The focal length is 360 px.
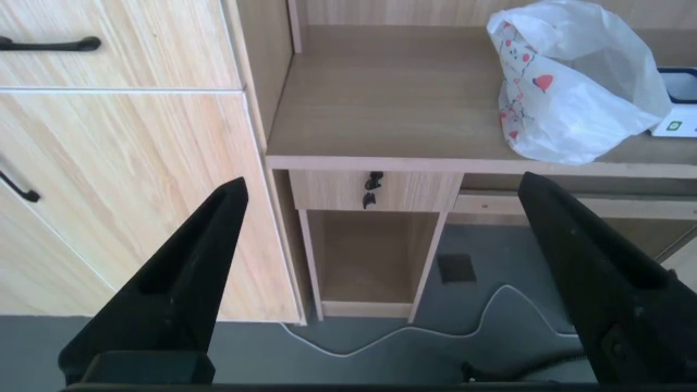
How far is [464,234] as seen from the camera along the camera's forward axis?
3.728 feet

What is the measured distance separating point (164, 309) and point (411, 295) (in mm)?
879

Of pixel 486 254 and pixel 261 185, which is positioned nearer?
pixel 261 185

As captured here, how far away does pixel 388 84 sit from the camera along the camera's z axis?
2.033 feet

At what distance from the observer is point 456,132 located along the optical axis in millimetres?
542

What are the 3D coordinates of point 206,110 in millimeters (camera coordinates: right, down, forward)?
(-176, -115, 451)

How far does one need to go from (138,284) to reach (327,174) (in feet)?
1.510

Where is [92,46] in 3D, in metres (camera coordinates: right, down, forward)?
(-0.272, -0.166, 0.385)

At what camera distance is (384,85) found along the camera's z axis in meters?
0.617

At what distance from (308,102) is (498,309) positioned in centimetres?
77.5

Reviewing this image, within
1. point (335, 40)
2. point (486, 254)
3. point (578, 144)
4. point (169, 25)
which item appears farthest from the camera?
point (486, 254)

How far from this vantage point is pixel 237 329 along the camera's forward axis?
0.954 meters

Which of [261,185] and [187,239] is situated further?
[261,185]

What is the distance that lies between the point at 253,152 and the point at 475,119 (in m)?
0.341

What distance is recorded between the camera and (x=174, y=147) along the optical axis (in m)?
0.495

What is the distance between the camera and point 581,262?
97mm

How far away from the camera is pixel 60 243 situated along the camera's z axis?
2.192 ft

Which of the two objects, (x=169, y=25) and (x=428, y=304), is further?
(x=428, y=304)

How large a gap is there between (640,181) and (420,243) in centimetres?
39.5

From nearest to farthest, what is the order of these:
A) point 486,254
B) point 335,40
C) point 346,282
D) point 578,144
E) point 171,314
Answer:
point 171,314 < point 578,144 < point 335,40 < point 346,282 < point 486,254

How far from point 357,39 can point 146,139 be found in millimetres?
440

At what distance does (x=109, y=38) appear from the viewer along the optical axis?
1.266 ft

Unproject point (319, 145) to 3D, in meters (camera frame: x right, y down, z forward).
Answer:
(-0.040, -0.082, 0.520)
